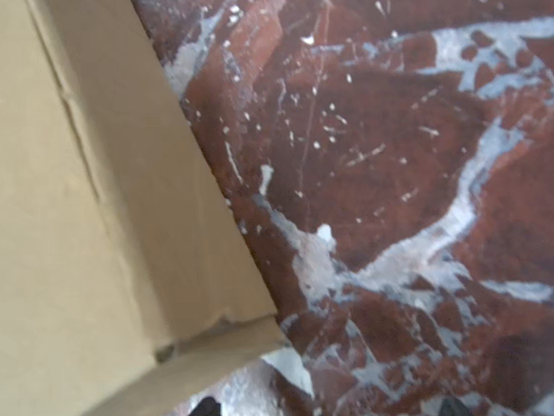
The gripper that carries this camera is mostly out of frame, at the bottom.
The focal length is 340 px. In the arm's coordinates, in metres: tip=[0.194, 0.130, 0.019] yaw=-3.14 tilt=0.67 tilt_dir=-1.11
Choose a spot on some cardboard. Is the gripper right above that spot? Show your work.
Cardboard: pixel (52, 250)
Where the gripper would land: (334, 397)
Offset right in the image: about -0.054 m
Offset up in the image: about 0.042 m
Image right, in the arm's axes = (cos(yaw), sin(yaw)) = (cos(-3.14), sin(-3.14)) = (-1.000, -0.002)
Image up, in the arm's axes = (-sin(yaw), cos(yaw)) = (0.002, -1.000)
Move = offset right * image right + offset up * image up = -0.054 * (-1.000, -0.002) + 0.042 * (0.002, -1.000) = (0.054, -0.042) m
New position = tip + move = (0.194, 0.130) + (0.054, -0.042) = (0.248, 0.088) m
Distance to move = sqrt(0.054^2 + (-0.042)^2) = 0.068 m
Lined up (within 0.02 m)? 0.068 >= 0.02, so no
